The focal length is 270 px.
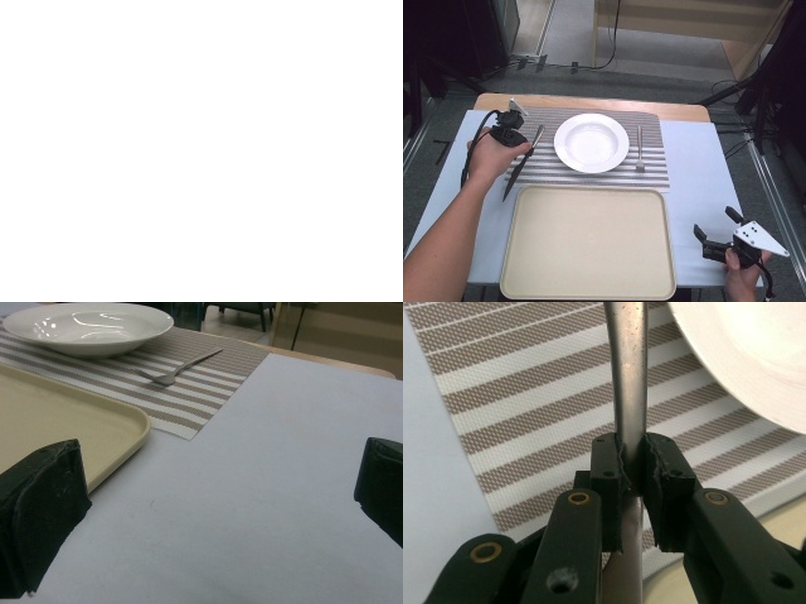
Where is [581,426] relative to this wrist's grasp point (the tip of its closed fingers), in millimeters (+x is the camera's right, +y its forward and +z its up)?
(-23, 48, 17)

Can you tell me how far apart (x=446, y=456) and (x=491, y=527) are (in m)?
0.046

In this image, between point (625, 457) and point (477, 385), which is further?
point (477, 385)

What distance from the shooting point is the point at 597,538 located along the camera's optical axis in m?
0.060

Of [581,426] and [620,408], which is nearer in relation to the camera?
[620,408]

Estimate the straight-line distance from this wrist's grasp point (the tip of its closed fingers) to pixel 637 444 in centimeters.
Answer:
1.5

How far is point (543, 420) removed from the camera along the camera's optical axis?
15.5 centimetres

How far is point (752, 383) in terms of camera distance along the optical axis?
0.483 ft

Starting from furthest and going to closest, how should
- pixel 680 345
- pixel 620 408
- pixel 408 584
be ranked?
1. pixel 680 345
2. pixel 408 584
3. pixel 620 408

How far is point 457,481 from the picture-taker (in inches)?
5.73

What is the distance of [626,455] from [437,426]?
0.355 ft

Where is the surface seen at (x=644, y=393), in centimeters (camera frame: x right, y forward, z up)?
(1.4, 9.5, 2.1)

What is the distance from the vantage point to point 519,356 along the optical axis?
0.154 meters

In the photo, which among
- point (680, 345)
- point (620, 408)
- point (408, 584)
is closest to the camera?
point (620, 408)

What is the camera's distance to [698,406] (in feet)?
0.574

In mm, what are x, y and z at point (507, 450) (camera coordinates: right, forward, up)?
(-54, 151, 1)

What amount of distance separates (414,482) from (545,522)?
71 mm

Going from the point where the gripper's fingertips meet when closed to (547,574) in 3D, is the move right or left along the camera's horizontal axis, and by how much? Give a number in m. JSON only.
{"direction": "left", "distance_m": 0.020}

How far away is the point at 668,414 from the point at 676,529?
10.3 centimetres

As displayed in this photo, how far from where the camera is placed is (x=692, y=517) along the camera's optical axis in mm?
74

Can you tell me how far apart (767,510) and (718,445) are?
0.057 metres

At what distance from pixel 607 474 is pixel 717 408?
12.7cm

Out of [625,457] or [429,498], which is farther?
[429,498]

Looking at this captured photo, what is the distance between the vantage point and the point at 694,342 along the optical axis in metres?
0.137

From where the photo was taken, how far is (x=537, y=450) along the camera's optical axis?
0.154 metres

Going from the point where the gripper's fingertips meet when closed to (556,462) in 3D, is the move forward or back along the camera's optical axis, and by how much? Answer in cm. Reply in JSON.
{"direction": "forward", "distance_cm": 4.5}

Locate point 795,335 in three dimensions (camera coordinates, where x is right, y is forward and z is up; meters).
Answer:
(0.129, 0.184, 0.080)
